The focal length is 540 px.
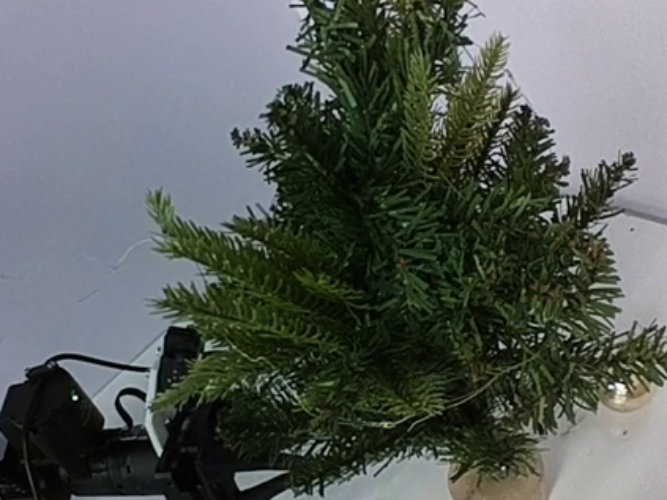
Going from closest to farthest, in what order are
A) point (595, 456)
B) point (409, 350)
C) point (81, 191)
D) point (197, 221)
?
point (409, 350)
point (595, 456)
point (81, 191)
point (197, 221)

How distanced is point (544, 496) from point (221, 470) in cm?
25.5

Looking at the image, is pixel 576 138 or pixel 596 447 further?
pixel 576 138

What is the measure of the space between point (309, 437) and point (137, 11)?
60.2 centimetres

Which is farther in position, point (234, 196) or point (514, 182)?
point (234, 196)

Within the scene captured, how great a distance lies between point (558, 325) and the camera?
0.714ft

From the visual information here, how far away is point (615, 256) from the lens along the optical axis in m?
0.535

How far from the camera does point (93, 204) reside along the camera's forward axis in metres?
0.658

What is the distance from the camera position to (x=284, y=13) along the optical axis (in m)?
0.767

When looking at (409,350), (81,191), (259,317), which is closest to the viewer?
(259,317)

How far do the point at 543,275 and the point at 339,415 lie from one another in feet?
0.347

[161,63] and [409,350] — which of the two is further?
[161,63]

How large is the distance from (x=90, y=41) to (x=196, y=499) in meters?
0.551

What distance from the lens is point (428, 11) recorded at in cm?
19.0

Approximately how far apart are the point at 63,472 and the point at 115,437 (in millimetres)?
51

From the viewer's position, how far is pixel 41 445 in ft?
1.075

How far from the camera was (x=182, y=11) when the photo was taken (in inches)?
26.22

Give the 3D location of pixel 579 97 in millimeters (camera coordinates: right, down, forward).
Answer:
(272, -167, 541)

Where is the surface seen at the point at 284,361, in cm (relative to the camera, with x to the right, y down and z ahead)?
(-1.9, 4.4, 20.9)

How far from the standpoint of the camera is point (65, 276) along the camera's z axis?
656mm

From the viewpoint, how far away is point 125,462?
14.12 inches

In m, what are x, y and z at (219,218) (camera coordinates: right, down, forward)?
(-0.167, -0.047, 0.786)

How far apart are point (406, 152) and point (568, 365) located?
118 mm
